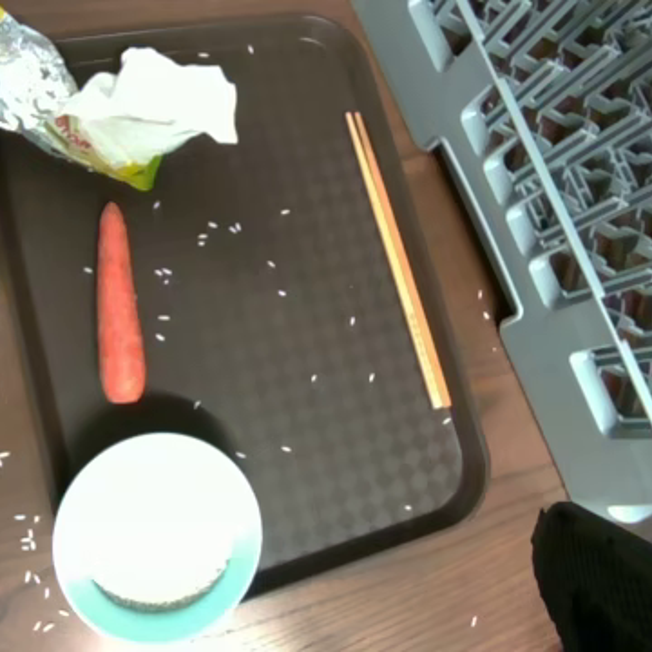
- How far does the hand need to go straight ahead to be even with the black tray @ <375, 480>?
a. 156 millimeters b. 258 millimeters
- b.
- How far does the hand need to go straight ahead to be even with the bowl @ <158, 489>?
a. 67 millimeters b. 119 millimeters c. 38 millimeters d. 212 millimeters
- d.
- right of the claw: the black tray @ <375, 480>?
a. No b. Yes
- b.
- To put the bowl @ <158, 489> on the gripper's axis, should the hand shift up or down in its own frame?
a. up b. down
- b.
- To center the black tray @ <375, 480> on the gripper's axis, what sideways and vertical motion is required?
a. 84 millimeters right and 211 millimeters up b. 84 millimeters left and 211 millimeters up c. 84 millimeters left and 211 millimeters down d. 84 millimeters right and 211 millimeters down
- d.
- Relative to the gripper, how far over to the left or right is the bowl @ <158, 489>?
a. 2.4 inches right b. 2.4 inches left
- b.
